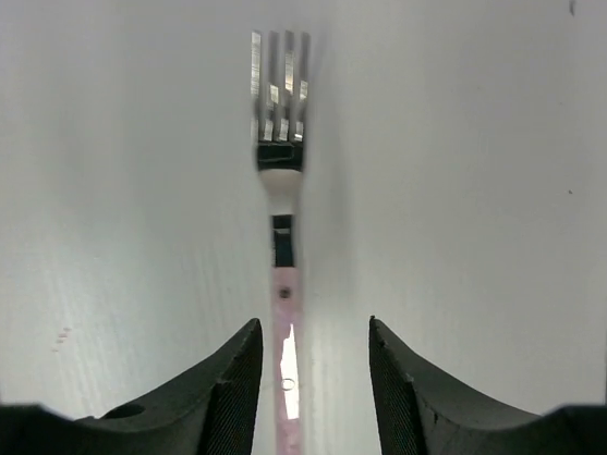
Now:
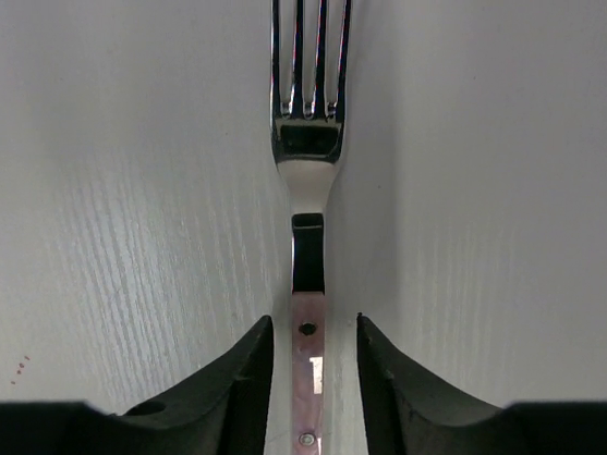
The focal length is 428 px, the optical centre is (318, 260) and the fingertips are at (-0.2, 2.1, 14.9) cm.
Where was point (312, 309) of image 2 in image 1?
[287, 279]
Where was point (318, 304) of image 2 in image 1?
[291, 275]
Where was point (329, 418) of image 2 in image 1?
[304, 370]
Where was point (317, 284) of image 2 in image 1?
[291, 264]
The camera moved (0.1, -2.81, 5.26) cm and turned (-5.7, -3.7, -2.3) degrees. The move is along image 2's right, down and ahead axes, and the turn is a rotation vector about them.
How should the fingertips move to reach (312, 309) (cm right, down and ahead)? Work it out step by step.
In image 1: (287, 279)
Lens distortion: small
Corrected for the turn = (287, 279) rotated by (5.7, 3.7, 2.3) degrees = (315, 236)
Parallax in y = 236 - 309 = -73 px
Pixels from centre = 236 - 260 = -24 px
Depth = (focal length · move down - pixels from centre · move ahead) / parallax = (428 · (-2.81) - (-24) · 5.26) / (-73) = (-1202.68 - (-126.24)) / (-73) = -1076.44 / (-73) = 14.7 cm
Right of the camera = (x - centre x) · depth / focal length = (312 - 318) · 14.7 / 428 = -0.2 cm
Down from the camera = (y - centre y) · depth / focal length = (309 - 260) · 14.7 / 428 = 1.7 cm
Offset = (right, down, depth) - fingertips = (-0.2, 1.7, 14.7) - (-0.2, 2.1, 14.9) = (0.0, -0.4, -0.2) cm
If I closed now, would that point be between the fingertips? yes
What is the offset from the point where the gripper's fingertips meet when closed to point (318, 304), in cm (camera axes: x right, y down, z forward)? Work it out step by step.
In image 1: (291, 275)
Lens distortion: small
Corrected for the turn = (291, 275) rotated by (5.7, 3.7, 2.3) degrees = (319, 232)
Parallax in y = 232 - 304 = -72 px
Pixels from centre = 232 - 260 = -28 px
Depth = (focal length · move down - pixels from centre · move ahead) / parallax = (428 · (-2.81) - (-28) · 5.26) / (-72) = (-1202.68 - (-147.28)) / (-72) = -1055.4 / (-72) = 14.7 cm
Right of the camera = (x - centre x) · depth / focal length = (318 - 318) · 14.7 / 428 = 0.0 cm
Down from the camera = (y - centre y) · depth / focal length = (304 - 260) · 14.7 / 428 = 1.5 cm
Offset = (right, down, depth) - fingertips = (0.0, 1.5, 14.7) - (-0.2, 2.1, 14.9) = (0.2, -0.6, -0.2) cm
If I closed now, would that point be between the fingertips? yes
